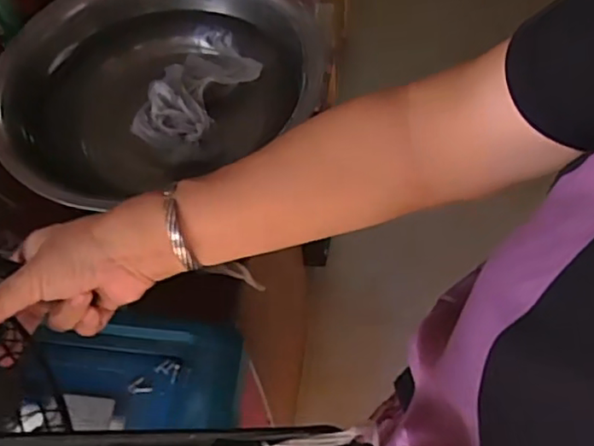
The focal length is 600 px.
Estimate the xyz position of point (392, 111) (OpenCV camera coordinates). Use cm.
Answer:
(5.8, -6.8, 36.6)

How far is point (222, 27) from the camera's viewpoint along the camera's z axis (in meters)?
0.720

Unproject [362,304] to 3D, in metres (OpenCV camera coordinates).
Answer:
(0.135, 0.168, 1.256)

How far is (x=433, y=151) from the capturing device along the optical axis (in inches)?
13.98

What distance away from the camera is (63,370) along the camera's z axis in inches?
18.91

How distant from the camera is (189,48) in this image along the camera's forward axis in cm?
72.1

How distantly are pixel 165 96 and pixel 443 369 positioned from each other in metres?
0.460

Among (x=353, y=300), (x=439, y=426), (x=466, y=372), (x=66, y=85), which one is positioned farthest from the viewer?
(x=353, y=300)

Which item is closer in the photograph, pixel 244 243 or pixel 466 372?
pixel 466 372

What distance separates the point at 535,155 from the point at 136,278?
256 mm

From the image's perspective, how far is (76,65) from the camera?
0.674 m

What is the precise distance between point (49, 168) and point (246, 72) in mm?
237

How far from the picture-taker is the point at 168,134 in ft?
2.061

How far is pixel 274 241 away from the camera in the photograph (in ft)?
1.303

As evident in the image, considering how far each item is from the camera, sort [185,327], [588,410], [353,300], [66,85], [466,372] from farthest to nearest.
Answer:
[353,300]
[66,85]
[185,327]
[466,372]
[588,410]

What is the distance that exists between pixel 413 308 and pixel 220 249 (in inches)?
36.87

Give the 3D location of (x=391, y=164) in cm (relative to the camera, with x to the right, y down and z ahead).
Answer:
(5.7, -3.6, 36.6)

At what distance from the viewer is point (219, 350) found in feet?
1.557

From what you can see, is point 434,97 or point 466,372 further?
point 434,97

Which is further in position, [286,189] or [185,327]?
[185,327]

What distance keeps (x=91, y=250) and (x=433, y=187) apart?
0.711 feet

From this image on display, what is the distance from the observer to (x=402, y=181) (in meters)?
0.372

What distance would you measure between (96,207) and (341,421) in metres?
0.737
